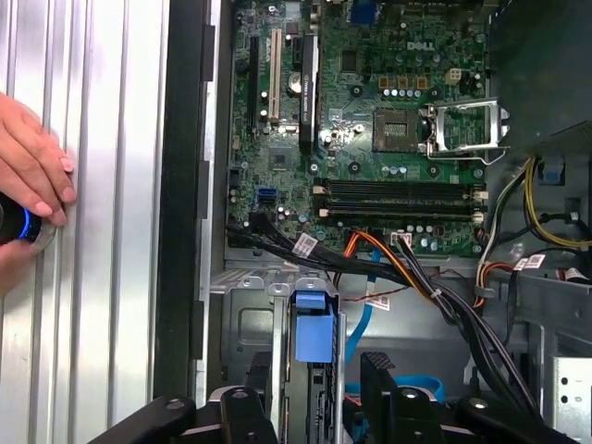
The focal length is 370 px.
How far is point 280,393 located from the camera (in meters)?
0.21

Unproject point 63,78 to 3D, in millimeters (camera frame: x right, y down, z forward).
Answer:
(-240, -154, 378)

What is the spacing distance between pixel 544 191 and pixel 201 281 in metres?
0.34

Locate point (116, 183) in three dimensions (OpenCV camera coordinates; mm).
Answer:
(-182, -44, 375)

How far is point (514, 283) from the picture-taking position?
0.924 ft

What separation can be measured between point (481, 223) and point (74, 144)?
41.4 cm

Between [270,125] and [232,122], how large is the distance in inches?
1.46

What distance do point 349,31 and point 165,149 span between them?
251 millimetres

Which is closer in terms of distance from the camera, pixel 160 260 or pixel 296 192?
pixel 160 260

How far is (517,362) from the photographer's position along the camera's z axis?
34.7 cm

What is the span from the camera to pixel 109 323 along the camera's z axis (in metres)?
0.37

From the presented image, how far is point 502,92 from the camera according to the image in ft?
1.10

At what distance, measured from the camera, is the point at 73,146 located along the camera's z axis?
375 mm

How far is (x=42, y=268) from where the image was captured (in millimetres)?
373

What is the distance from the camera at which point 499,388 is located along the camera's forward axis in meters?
0.24

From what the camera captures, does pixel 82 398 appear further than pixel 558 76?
Yes

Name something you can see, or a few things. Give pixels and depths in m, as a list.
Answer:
- small puck [14, 227]: 0.334 m
- ribbed table [112, 278]: 0.372 m

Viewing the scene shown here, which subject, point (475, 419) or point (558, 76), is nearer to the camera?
point (475, 419)
